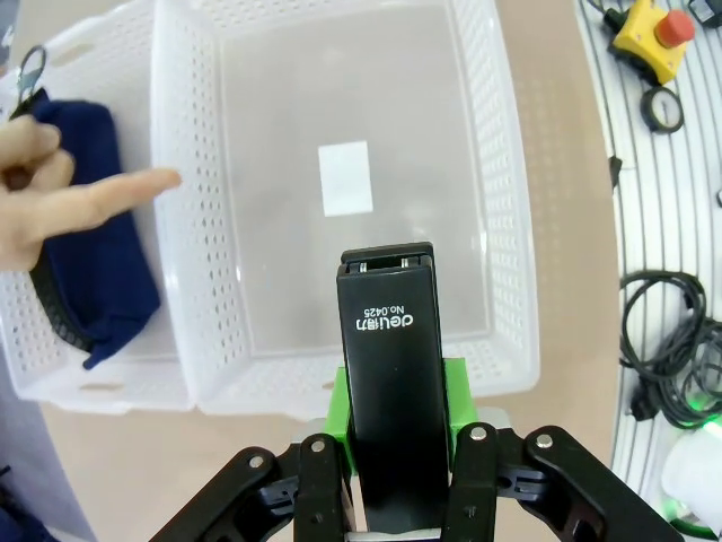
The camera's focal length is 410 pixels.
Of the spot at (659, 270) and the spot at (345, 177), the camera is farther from the spot at (659, 270).
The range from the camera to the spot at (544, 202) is 279 millimeters.
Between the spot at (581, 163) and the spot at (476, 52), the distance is 116 millimeters.
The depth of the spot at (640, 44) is 319 millimeters.
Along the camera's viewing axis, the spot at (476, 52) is 234 millimeters out.
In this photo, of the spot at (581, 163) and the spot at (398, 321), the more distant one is the spot at (581, 163).
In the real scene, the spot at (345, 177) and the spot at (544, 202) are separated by 147 millimeters, point to point.
